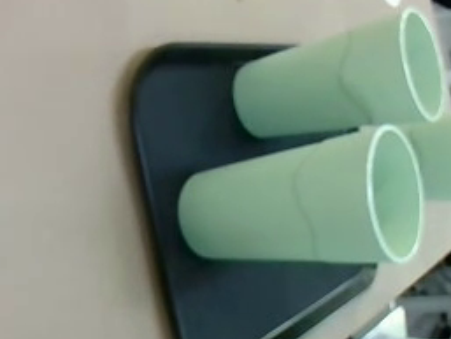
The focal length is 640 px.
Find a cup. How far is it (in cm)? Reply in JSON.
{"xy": [376, 74], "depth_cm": 43.4}
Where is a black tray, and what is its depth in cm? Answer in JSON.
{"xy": [236, 311], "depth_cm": 51.3}
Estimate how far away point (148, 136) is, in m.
0.448
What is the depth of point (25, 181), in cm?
36.7
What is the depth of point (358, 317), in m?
0.676
